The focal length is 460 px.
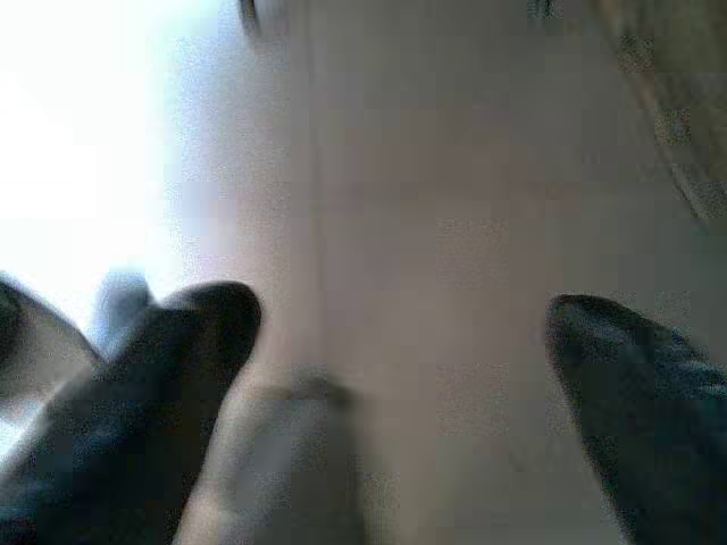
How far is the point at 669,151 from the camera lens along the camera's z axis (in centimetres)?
60.2

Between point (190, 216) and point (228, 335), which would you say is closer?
point (228, 335)

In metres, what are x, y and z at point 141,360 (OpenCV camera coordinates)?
(-0.031, 0.013, 0.064)

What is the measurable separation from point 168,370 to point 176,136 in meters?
0.609

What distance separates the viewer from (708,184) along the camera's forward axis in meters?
0.598

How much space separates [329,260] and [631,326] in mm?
519

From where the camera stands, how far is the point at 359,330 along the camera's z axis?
0.588m

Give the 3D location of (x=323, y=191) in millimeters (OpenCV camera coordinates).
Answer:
(-52, -98, 592)

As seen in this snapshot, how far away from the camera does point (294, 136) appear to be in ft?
1.955

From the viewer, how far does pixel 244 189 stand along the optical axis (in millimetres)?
594

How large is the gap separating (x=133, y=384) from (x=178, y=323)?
0.014 metres

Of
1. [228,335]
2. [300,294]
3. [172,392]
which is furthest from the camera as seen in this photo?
[300,294]

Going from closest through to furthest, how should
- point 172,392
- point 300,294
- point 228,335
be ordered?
point 172,392 < point 228,335 < point 300,294

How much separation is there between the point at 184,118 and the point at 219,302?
59.6 centimetres

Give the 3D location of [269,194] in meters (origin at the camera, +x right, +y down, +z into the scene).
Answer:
(-0.121, -0.094, 0.593)

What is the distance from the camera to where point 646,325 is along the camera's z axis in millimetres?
77

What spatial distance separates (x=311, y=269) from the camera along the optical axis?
58.9cm

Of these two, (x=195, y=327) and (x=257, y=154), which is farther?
(x=257, y=154)

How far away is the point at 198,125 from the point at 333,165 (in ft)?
0.612

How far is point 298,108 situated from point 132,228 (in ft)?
0.870

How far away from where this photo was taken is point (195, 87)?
1.989ft

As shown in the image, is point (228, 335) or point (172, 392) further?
point (228, 335)

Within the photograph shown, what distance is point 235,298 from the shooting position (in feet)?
0.300
